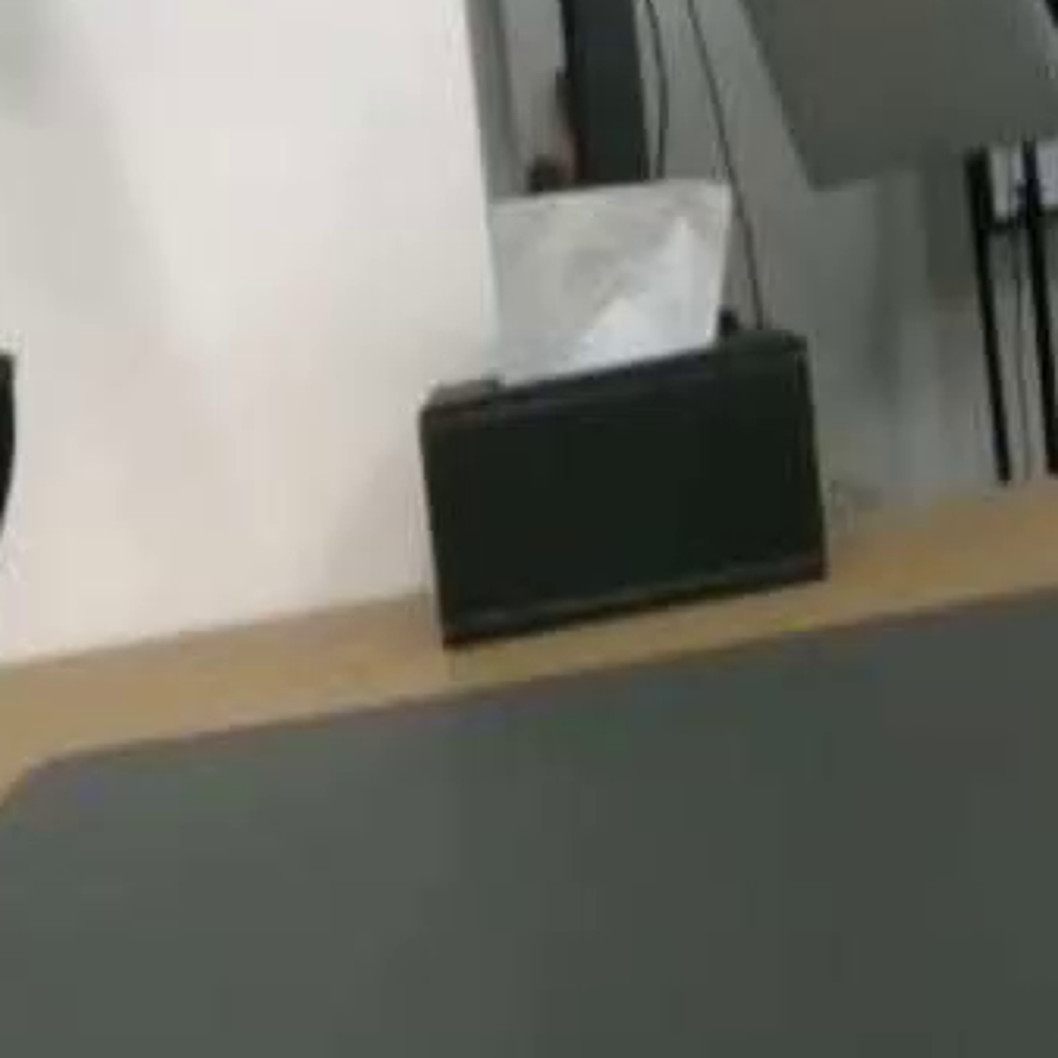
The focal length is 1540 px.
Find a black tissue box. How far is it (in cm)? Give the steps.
Location: (623, 491)
Opposite edges: (432, 521), (815, 451)
Span in pixels = sqrt((815 - 432)^2 + (521 - 451)^2) = 389 px
Actual span ≈ 19.4 cm
Depth = focal length * actual span / span in pixels = 1540 * 19.4 / 389 = 76.8 cm
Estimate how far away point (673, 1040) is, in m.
0.377
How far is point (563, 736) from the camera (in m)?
0.609
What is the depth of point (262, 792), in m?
0.622
